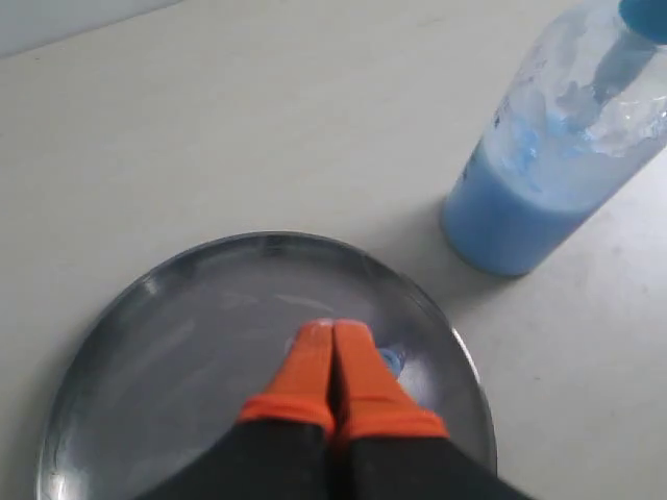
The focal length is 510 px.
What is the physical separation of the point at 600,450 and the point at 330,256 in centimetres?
20.9

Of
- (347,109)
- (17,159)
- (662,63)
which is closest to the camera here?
(662,63)

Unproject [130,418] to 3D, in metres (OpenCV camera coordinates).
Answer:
(-0.118, 0.113, 0.305)

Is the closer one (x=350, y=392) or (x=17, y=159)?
(x=350, y=392)

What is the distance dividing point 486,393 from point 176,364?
0.199 meters

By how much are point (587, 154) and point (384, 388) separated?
0.720 feet

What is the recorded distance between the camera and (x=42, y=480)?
0.277 meters

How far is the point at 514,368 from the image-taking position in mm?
346

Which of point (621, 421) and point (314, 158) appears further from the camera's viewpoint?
point (314, 158)

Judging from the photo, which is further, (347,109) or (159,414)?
(347,109)

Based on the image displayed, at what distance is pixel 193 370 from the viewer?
322 millimetres

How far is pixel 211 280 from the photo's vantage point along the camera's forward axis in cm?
34.6

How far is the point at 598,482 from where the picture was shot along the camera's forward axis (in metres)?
0.315

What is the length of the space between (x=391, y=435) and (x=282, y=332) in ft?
0.891

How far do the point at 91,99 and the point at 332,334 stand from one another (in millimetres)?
395

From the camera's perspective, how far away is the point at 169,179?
1.290 ft

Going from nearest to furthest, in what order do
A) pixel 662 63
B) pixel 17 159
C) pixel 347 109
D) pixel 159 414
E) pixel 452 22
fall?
1. pixel 662 63
2. pixel 159 414
3. pixel 17 159
4. pixel 347 109
5. pixel 452 22

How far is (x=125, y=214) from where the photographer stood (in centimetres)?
37.5

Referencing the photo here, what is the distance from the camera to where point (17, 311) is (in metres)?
0.332

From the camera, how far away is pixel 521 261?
352 mm

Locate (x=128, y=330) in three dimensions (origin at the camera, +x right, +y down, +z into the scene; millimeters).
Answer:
(-127, 65, 323)

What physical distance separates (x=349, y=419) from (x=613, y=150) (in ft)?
0.759

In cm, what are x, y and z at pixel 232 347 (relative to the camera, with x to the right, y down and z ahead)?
(-6.3, 7.8, 33.1)
